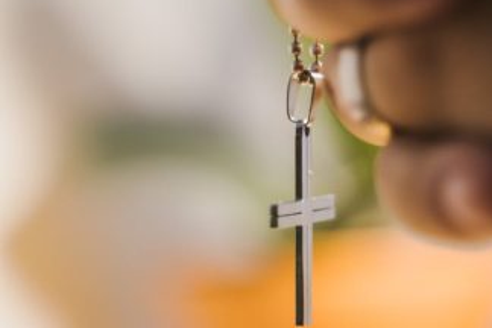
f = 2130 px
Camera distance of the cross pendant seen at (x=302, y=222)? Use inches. Around 13.0 inches
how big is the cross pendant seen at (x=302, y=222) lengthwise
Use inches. Around 1.2 inches
